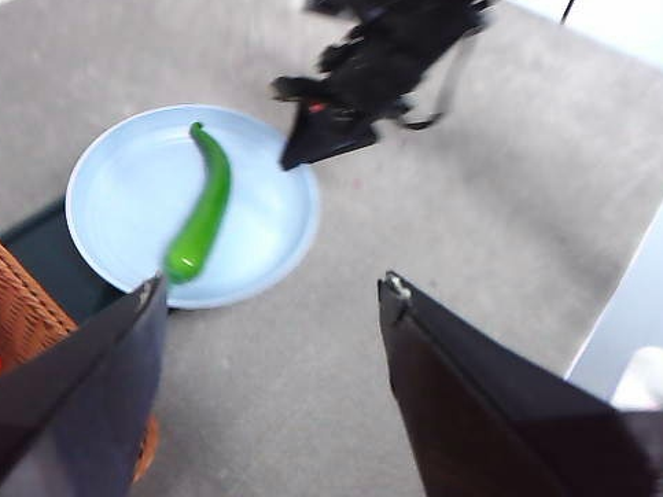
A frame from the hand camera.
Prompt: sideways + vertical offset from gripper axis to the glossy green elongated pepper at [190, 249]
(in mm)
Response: Left 74 mm / down 182 mm

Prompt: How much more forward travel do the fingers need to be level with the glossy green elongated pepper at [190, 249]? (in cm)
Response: 36.4 cm

